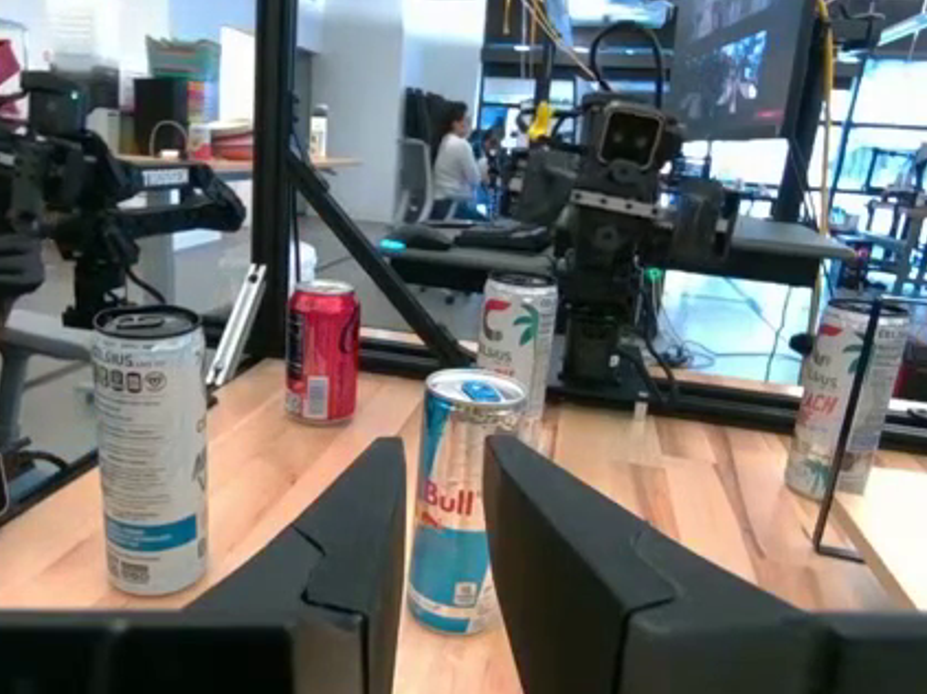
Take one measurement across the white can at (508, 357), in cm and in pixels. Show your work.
Real span ≈ 5.5 cm
Endpoints: (477, 354), (549, 362)
Span in pixels = √((549 - 477)² + (362 - 354)²) = 72 px
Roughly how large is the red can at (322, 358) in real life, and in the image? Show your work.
Real span ≈ 12.3 cm
Endpoints: (320, 423), (325, 282)
Span in pixels = √((325 - 320)² + (423 - 282)²) = 141 px
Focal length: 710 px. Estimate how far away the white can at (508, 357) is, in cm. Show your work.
Distance = focal length × real span / span in pixels = 710 × 5.5 / 72 = 54.2 cm
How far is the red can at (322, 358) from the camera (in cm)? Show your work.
Distance = focal length × real span / span in pixels = 710 × 12.3 / 141 = 61.9 cm
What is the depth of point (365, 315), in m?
0.89
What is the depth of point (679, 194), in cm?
56.9
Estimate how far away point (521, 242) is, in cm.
118.6
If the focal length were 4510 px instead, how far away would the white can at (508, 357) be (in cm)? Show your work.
Distance = focal length × real span / span in pixels = 4510 × 5.5 / 72 = 344.5 cm
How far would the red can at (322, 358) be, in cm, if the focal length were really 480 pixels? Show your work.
Distance = focal length × real span / span in pixels = 480 × 12.3 / 141 = 41.9 cm
